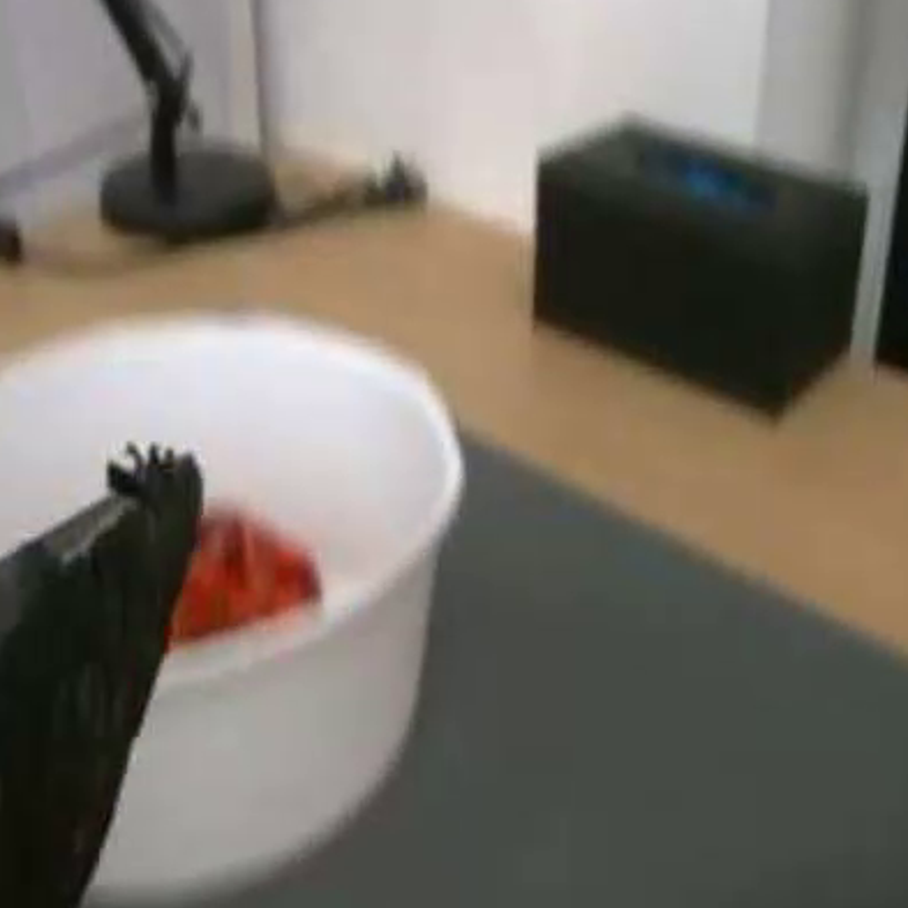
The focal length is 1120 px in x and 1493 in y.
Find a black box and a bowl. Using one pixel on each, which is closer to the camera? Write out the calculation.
Black box: at (689, 257), depth ≈ 73.1 cm
Bowl: at (273, 724), depth ≈ 38.3 cm
Compare the depths: 38.3 < 73.1
Closer: bowl
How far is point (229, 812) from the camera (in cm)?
39.1
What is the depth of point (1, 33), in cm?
122.9
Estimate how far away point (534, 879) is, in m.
0.434
